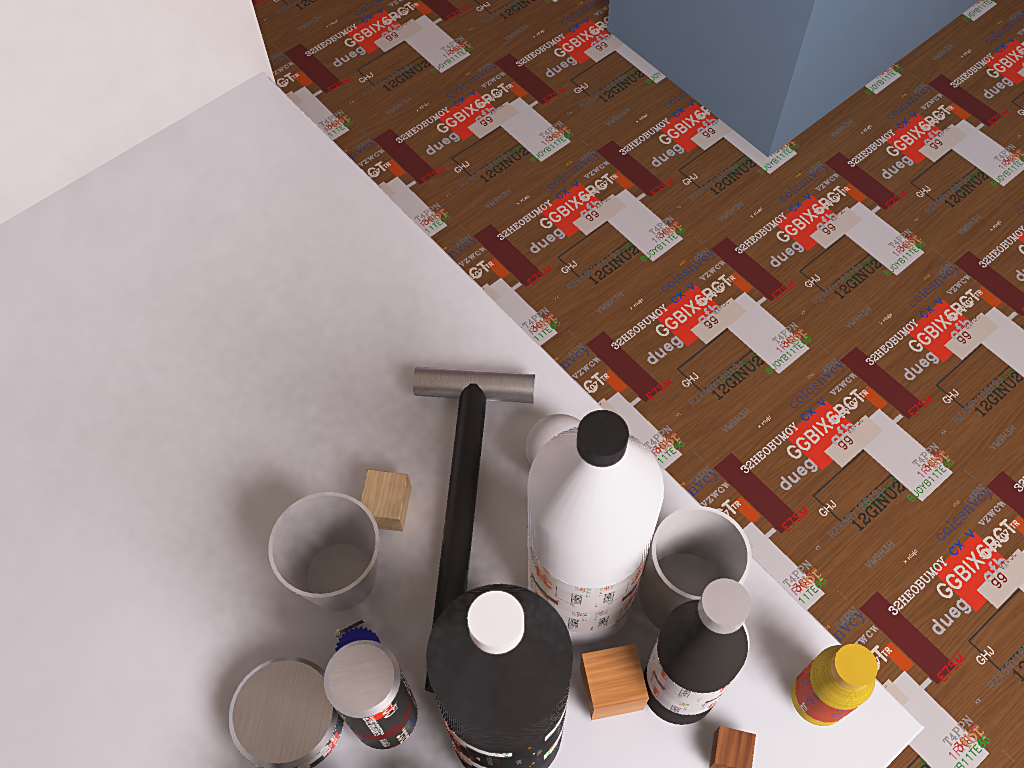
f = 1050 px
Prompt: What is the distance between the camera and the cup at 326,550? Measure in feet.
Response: The estimated depth of the cup at 326,550 from the camera is 3.0 feet.

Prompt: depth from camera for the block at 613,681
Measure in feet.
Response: Relative to the camera, the block at 613,681 sits at a depth of 2.6 feet.

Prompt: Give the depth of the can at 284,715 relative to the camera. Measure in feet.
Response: The can at 284,715 lies at roughly 2.6 feet from the camera.

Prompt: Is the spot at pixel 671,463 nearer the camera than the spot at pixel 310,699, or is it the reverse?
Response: Comparing how far the spot at pixel 671,463 and the spot at pixel 310,699 are from the camera, the nearer is the spot at pixel 310,699.

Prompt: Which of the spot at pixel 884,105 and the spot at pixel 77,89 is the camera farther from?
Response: Of the spot at pixel 884,105 and the spot at pixel 77,89, the one sitting further away is the spot at pixel 884,105.

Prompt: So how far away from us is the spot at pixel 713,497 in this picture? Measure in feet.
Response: The image puts the spot at pixel 713,497 at a depth of 5.6 feet.

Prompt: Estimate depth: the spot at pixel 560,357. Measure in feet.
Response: Looking through the camera, the spot at pixel 560,357 is about 6.1 feet away.

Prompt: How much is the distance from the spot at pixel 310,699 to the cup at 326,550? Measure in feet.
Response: The spot at pixel 310,699 and the cup at 326,550 sit about 0.4 feet from each other.

